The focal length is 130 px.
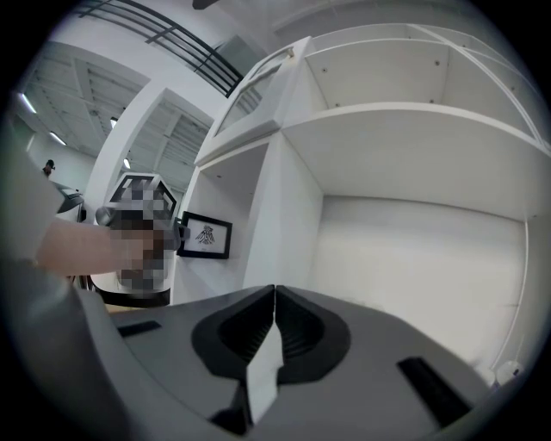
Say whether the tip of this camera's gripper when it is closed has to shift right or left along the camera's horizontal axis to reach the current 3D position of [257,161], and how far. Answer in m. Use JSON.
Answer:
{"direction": "left", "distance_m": 0.028}

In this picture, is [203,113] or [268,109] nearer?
[268,109]

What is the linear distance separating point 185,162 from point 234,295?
3996 mm

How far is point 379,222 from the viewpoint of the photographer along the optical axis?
0.847ft

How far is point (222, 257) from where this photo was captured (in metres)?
0.358

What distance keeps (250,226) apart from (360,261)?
0.269 metres

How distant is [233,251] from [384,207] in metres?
0.461

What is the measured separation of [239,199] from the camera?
0.430 meters

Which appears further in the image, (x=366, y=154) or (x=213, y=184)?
(x=213, y=184)

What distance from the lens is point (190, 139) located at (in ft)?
6.563

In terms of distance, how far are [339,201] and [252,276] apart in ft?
0.951

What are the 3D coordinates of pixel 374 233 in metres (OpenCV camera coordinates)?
(0.229, 0.033, 0.259)

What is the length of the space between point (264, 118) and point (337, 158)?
0.419 ft

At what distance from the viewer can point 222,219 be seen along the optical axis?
0.385m

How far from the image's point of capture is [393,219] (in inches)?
9.46

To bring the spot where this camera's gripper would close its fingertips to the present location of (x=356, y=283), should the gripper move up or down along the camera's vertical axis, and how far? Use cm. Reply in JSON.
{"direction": "down", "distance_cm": 9.6}

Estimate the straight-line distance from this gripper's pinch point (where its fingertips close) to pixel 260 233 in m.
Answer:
0.059

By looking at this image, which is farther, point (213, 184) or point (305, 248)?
point (213, 184)

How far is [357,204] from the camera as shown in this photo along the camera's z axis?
29.6cm

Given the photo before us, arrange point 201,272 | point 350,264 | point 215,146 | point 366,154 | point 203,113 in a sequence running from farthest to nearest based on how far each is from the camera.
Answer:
point 203,113, point 201,272, point 350,264, point 215,146, point 366,154

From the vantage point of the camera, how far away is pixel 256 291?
0.094 m

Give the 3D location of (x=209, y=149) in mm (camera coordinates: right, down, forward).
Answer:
(-161, -169, 267)

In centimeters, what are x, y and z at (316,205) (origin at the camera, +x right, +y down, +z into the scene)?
(9.3, -3.4, 29.6)

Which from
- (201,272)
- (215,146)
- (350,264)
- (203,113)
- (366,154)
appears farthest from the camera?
(203,113)

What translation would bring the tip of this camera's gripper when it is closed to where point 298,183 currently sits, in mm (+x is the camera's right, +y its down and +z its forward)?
(43, -114, 106)

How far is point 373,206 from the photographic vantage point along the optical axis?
0.273 metres

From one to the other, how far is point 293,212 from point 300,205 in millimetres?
30
